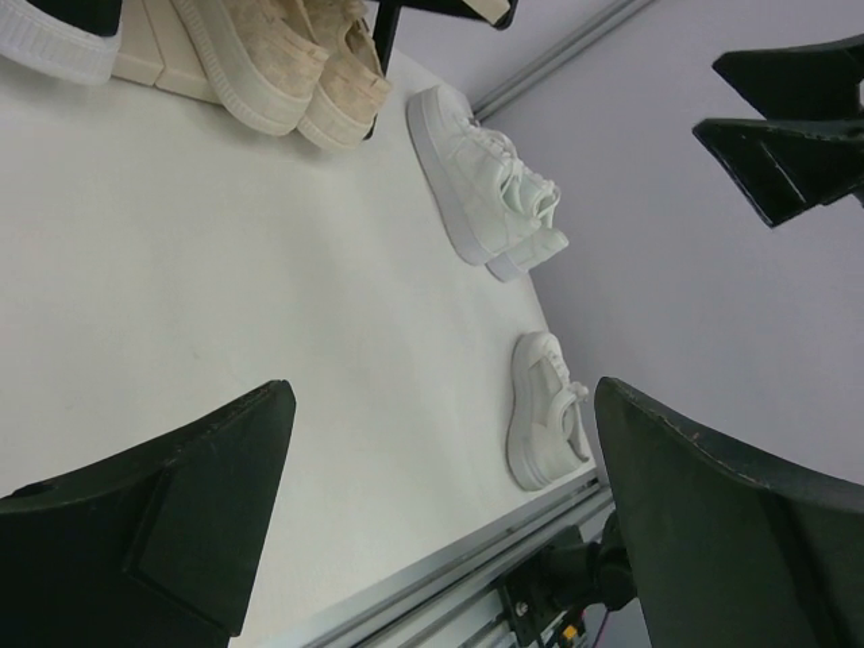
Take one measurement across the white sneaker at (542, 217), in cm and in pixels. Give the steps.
Physical span ~ 15.2 cm
Opposite edges: (518, 277), (556, 185)
Span in pixels = sqrt((556 - 518)**2 + (277 - 185)**2) = 100 px
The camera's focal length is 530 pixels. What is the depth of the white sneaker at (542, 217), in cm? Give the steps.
Distance from the camera = focal length * physical span / span in pixels = 530 * 15.2 / 100 = 80.6 cm
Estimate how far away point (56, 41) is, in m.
0.301
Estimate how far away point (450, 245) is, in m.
0.722
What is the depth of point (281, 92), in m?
0.434
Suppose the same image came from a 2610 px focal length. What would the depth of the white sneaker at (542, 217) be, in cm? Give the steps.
Distance from the camera = focal length * physical span / span in pixels = 2610 * 15.2 / 100 = 396.7 cm
